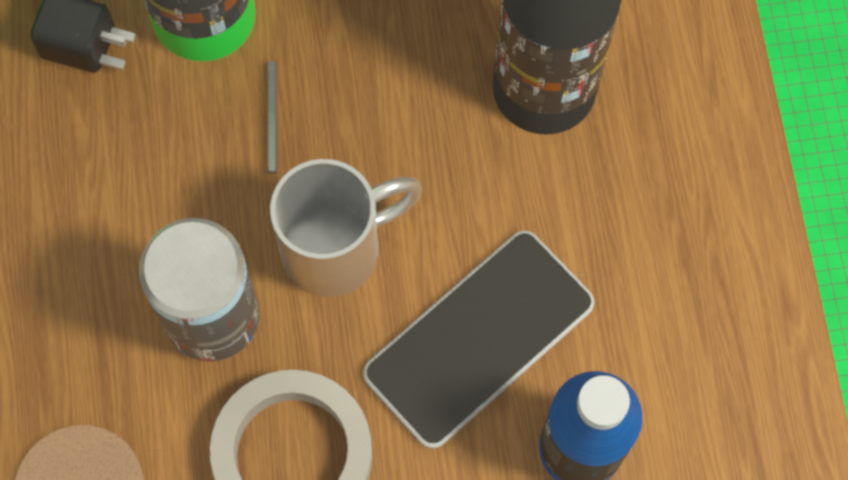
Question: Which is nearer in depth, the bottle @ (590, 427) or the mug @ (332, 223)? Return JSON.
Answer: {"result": "bottle"}

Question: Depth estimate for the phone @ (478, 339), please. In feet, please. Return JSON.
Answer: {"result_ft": 3.9}

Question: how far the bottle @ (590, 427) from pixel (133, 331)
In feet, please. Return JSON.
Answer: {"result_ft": 1.1}

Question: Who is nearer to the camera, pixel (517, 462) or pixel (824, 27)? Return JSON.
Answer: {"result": "pixel (517, 462)"}

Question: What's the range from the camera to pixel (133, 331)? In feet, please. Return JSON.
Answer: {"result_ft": 3.9}

